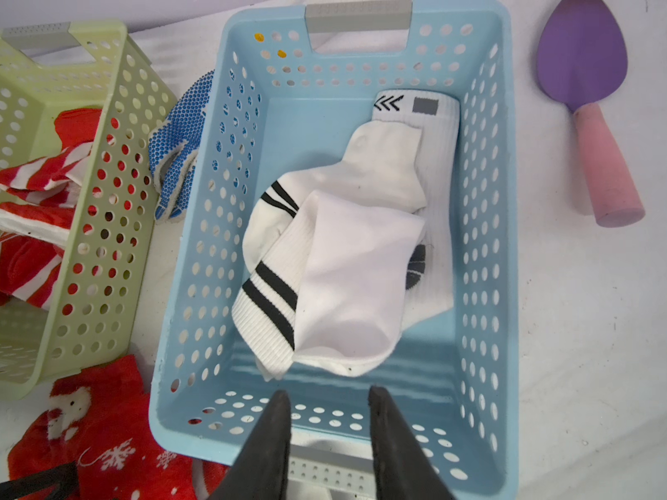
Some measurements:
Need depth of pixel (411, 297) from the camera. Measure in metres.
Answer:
0.204
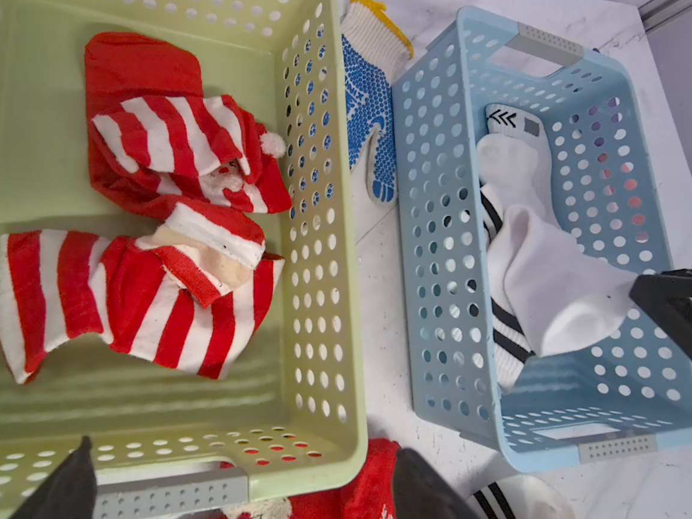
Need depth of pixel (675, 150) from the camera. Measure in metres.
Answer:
0.641
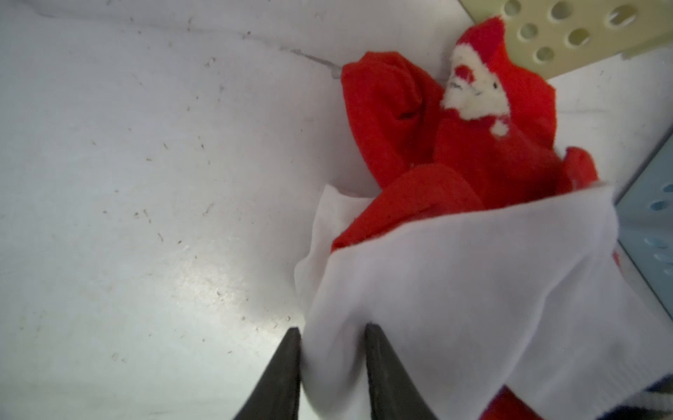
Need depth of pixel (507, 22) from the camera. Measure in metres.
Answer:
0.127
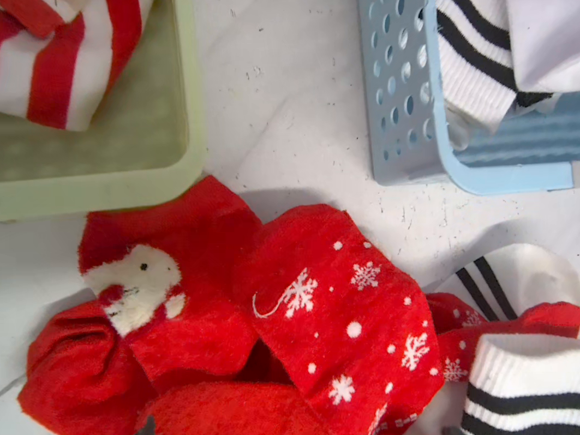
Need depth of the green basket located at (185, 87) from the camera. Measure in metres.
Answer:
0.128
